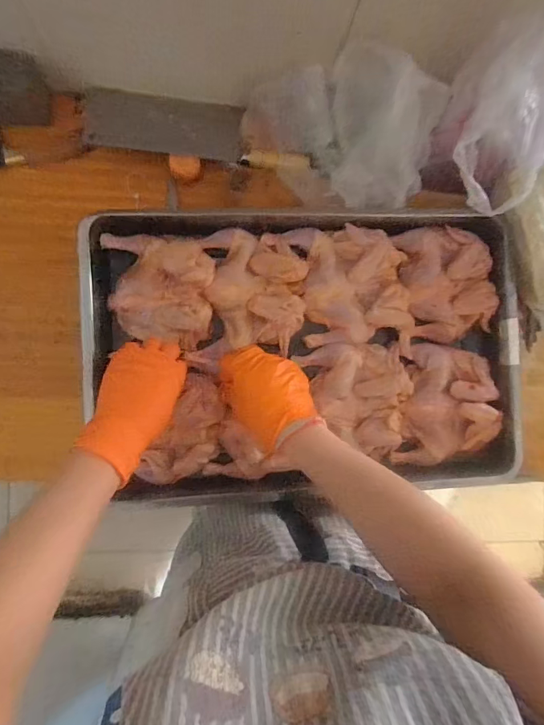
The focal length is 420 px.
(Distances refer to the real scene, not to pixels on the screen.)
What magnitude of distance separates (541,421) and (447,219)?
353 mm

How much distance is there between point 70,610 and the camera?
4.289 feet

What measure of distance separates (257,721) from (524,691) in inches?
6.91

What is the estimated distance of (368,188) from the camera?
576mm

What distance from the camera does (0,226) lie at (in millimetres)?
636

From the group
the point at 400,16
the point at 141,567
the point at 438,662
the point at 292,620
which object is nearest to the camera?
the point at 438,662

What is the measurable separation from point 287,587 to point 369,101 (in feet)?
1.963

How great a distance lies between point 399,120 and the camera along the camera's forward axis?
532mm

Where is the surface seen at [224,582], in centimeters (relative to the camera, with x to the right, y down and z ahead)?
(-5.2, 24.2, 46.1)

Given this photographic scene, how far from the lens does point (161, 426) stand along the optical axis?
1.534 ft

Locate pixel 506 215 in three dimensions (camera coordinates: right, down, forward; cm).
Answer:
(31.9, -20.0, 57.1)

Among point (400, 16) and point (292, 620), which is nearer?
point (292, 620)

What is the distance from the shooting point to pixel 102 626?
3.916 ft

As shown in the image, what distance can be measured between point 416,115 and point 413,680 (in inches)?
23.57

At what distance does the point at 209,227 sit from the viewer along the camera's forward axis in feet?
1.907

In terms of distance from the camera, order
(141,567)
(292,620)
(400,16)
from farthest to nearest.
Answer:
(141,567)
(400,16)
(292,620)

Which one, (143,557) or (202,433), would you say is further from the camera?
(143,557)

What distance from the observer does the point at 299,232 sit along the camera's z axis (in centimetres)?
60.3

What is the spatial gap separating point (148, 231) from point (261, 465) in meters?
0.352

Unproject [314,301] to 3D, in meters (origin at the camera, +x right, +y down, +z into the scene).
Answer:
(0.060, -0.086, 0.595)

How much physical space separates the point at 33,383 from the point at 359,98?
0.636m

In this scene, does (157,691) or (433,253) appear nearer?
(157,691)

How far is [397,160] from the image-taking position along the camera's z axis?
21.63 inches
